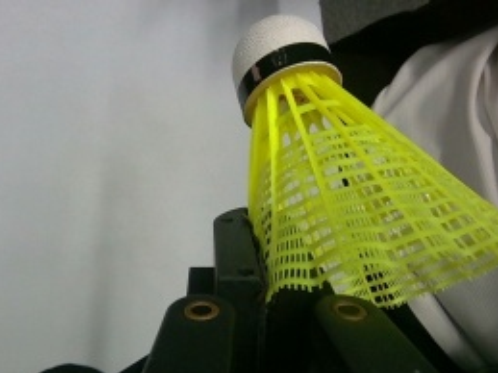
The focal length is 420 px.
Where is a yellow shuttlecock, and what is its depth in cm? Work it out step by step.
Position in the image: (362, 200)
Endpoints: (268, 271), (399, 133)
Apparent size = sqrt((399 - 268)^2 + (271 - 133)^2) = 190 px
Physical size ≈ 4.0 cm
Distance = focal length * physical size / apparent size = 420 * 4.0 / 190 = 8.8 cm
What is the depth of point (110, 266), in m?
0.32
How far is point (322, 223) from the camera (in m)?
0.08
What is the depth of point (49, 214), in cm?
32.9
